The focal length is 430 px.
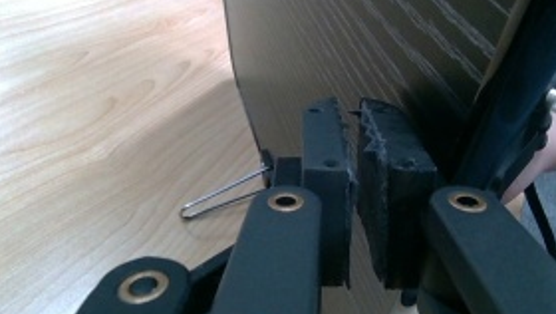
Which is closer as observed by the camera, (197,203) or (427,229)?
(427,229)

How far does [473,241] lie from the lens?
0.204 ft

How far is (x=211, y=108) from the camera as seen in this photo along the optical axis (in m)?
0.391

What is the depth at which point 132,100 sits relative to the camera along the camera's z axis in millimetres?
369

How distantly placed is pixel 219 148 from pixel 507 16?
310 millimetres

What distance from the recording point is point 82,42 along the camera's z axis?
40.1cm

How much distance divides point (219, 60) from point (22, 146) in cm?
20.0

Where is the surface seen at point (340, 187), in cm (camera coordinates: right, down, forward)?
(1.2, 0.6, 8.0)

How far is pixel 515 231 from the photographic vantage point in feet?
0.207

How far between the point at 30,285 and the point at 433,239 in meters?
0.248

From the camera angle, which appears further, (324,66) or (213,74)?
(213,74)

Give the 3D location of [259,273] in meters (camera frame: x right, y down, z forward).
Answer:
(-0.002, 0.015, 0.059)

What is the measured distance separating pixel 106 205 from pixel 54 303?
0.224ft

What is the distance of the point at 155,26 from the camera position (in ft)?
1.486

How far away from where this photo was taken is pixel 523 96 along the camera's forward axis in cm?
6.8

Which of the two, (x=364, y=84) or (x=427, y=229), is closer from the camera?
(x=427, y=229)

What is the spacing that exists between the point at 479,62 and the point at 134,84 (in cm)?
35.4

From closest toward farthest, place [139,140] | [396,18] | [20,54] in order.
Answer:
[396,18]
[139,140]
[20,54]

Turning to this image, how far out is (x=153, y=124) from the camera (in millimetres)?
357

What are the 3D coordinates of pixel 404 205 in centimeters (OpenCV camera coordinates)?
(2.4, 0.9, 7.9)

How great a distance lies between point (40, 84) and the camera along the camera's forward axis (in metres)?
0.352

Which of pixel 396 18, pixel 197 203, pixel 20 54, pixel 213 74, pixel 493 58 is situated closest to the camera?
pixel 493 58
